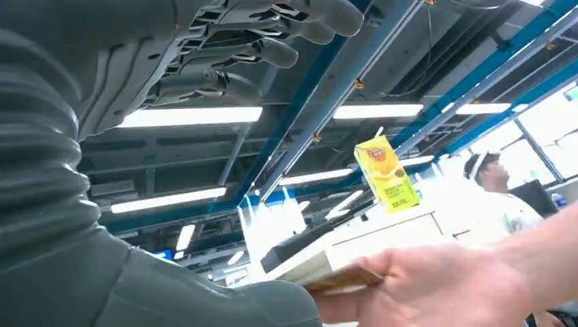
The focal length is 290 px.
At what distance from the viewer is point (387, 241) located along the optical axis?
384 millimetres
